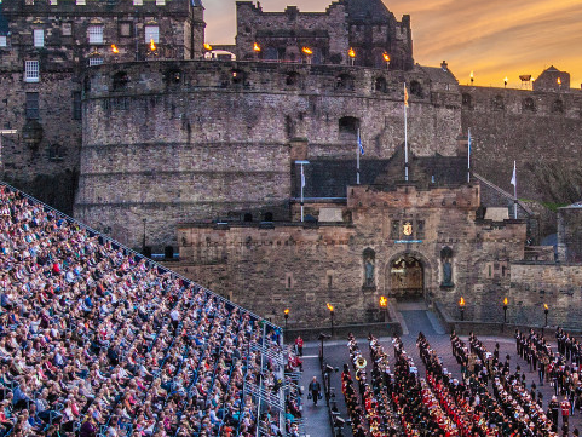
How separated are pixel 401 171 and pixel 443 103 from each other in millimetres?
10531

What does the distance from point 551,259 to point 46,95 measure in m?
30.7

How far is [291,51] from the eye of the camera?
71510 mm

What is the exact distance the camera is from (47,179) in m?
65.3

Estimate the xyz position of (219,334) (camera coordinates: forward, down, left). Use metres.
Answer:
(38.93, 4.11, 2.47)

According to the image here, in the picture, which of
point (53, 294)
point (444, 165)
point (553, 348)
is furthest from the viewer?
point (444, 165)

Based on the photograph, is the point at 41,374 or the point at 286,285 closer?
the point at 41,374

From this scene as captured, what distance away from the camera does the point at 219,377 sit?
3243 centimetres

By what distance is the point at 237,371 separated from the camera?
3396 centimetres

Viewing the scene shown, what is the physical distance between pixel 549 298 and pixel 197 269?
56.0 ft

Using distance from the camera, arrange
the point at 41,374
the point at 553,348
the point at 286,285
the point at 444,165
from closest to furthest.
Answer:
the point at 41,374
the point at 553,348
the point at 286,285
the point at 444,165

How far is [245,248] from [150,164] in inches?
430

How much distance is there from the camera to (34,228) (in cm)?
3837

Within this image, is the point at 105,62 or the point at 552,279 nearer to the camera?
the point at 552,279

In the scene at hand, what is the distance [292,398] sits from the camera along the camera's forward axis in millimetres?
35617

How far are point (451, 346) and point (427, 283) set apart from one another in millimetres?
9585

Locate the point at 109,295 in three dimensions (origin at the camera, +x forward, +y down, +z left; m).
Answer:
(35.86, 2.49, 5.74)

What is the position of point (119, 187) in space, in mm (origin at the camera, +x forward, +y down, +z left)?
(61868, -1726, 9359)

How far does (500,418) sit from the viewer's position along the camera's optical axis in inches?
1269

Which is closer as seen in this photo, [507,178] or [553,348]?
[553,348]

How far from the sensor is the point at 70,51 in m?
65.2

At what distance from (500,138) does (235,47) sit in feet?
62.7

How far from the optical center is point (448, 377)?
37.1 m
